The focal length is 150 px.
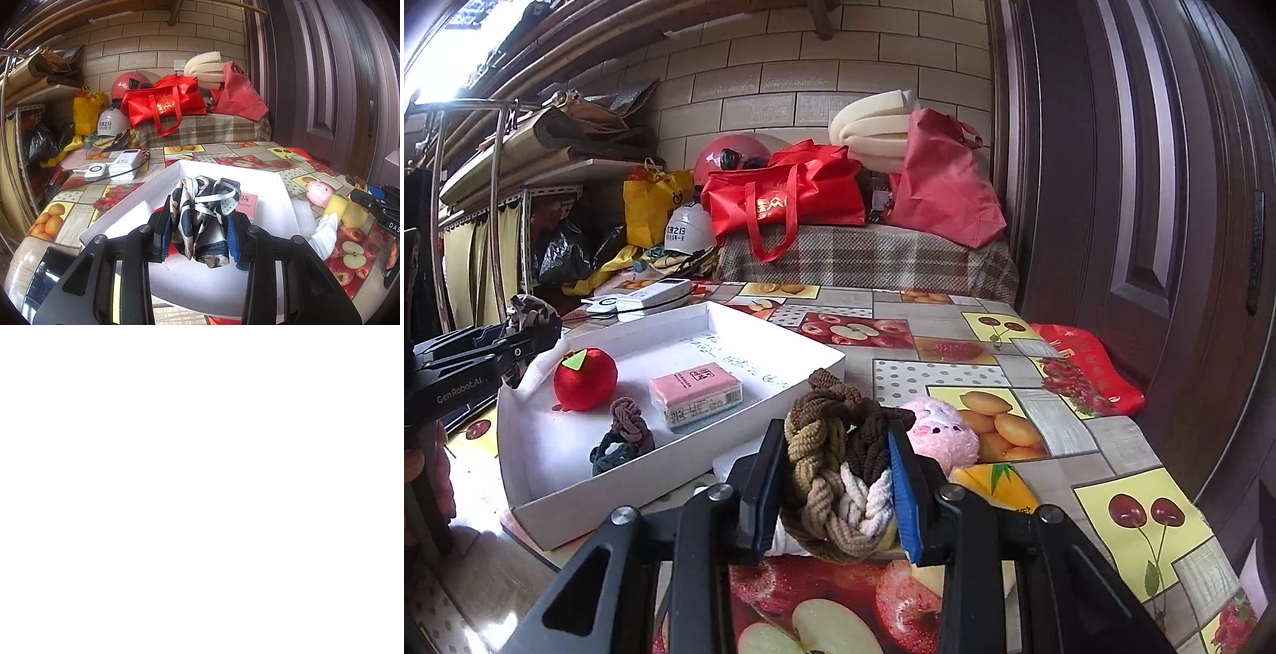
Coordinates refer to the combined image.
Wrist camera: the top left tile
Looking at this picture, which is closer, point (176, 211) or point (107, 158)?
point (176, 211)

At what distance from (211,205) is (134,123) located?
2.240ft

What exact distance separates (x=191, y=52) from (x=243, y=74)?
0.411 m

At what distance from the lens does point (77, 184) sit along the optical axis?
31.2 centimetres

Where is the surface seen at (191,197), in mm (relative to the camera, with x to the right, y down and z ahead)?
(-4, 21, 95)

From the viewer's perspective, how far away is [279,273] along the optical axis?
0.123m

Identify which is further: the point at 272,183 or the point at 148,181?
the point at 272,183

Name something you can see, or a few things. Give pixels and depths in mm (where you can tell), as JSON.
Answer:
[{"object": "white shallow box", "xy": [270, 216], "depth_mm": 239}, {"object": "crumpled navy-and-cream patterned scarf", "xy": [203, 215], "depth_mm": 91}, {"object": "door", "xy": [338, 87]}, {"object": "yellow sponge", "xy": [338, 207]}]

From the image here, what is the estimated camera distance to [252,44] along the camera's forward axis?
2.622 ft

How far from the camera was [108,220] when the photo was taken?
18.3 centimetres

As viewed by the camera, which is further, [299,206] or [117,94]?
[117,94]

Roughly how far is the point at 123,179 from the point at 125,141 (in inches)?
17.33

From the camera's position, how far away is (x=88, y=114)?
0.647 metres

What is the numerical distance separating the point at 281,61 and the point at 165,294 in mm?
1098

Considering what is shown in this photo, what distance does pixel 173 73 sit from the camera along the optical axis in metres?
0.923

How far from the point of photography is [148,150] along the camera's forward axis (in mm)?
587

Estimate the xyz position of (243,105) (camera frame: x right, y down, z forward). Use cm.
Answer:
(23.4, -30.1, 73.3)

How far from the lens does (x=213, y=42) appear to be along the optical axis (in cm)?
89.7
